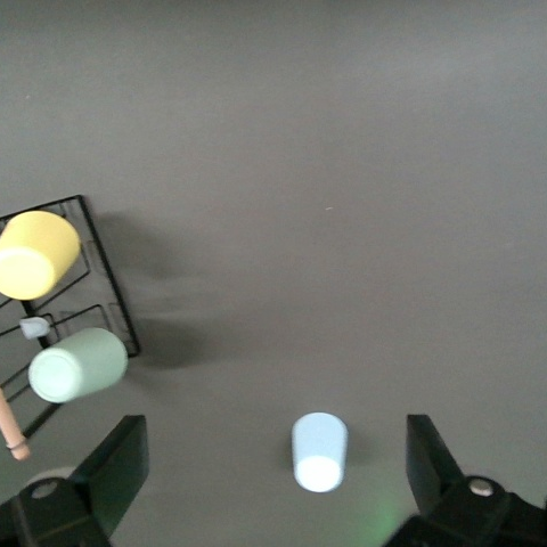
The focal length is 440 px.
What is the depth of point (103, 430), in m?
0.659
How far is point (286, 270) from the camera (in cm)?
57.0
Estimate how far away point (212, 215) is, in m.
0.551
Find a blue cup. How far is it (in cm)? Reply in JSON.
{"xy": [319, 451], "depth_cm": 56.5}
